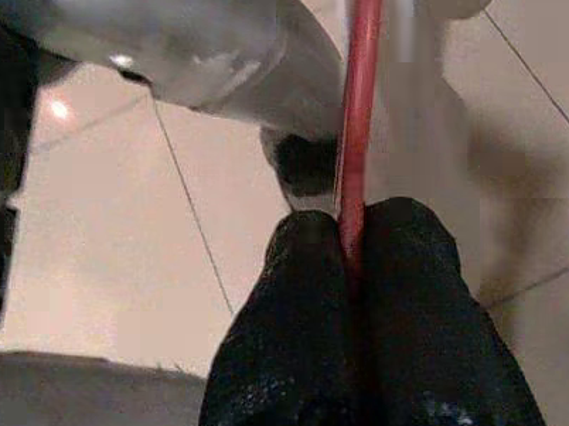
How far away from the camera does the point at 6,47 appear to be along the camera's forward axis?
246 mm

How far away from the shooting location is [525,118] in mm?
852

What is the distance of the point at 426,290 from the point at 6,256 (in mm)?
214

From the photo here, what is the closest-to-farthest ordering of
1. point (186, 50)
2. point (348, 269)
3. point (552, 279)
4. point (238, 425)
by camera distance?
1. point (238, 425)
2. point (348, 269)
3. point (186, 50)
4. point (552, 279)

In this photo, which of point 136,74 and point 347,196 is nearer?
point 347,196

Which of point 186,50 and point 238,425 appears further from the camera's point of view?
point 186,50

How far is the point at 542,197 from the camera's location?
2.648ft

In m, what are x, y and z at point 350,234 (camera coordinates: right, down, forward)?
(0.010, 0.003, 0.084)

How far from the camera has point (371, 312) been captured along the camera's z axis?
72 millimetres

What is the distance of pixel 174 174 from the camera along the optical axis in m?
0.95

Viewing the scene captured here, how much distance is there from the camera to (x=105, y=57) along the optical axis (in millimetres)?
303

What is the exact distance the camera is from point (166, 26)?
0.30 m

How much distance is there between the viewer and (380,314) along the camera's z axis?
0.07 metres

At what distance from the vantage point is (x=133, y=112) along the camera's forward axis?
103.6cm

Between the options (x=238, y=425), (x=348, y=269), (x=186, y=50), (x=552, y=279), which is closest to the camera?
(x=238, y=425)

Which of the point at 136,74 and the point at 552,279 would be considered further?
the point at 552,279

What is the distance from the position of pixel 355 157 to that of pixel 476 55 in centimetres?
90.7

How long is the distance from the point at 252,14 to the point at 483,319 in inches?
12.12

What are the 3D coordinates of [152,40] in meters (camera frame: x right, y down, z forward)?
(-0.071, -0.093, 0.304)

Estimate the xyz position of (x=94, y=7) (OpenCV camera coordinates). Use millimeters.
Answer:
(-92, -99, 271)

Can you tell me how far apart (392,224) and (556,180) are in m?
0.82

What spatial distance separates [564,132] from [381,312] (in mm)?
872

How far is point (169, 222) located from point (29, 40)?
653 millimetres
